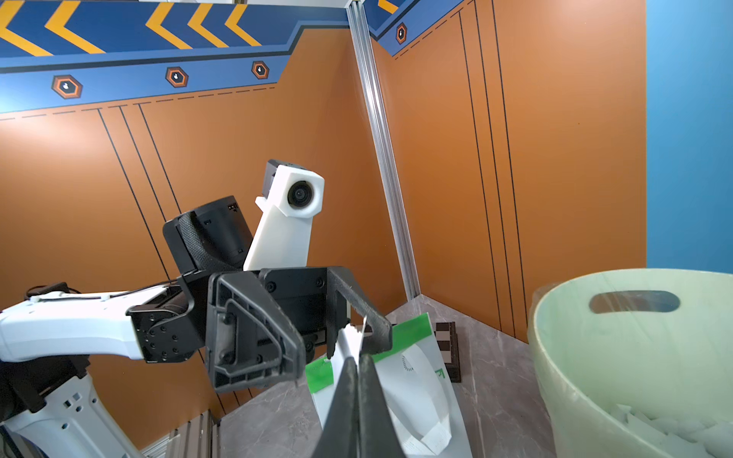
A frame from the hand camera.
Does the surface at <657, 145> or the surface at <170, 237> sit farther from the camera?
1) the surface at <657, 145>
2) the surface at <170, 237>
1) the surface at <657, 145>
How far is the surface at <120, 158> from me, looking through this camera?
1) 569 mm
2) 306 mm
1) 569 mm
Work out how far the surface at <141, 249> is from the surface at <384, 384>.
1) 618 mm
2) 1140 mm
1) 618 mm
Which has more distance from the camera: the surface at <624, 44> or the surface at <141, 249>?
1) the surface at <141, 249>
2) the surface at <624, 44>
1) the surface at <141, 249>
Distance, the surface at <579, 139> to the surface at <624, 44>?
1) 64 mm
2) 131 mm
2) 131 mm
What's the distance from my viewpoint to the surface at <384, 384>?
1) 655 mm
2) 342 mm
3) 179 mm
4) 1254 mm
2) 342 mm
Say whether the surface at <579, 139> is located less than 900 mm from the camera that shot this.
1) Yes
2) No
1) Yes
